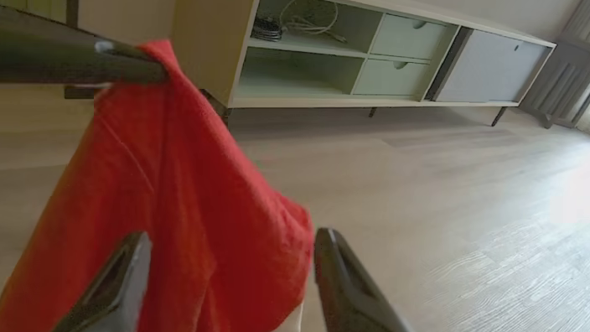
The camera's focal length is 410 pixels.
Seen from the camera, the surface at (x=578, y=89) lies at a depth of 10.5 ft.
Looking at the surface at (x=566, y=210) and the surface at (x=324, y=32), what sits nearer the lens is the surface at (x=324, y=32).
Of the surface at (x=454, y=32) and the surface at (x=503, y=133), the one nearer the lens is the surface at (x=454, y=32).
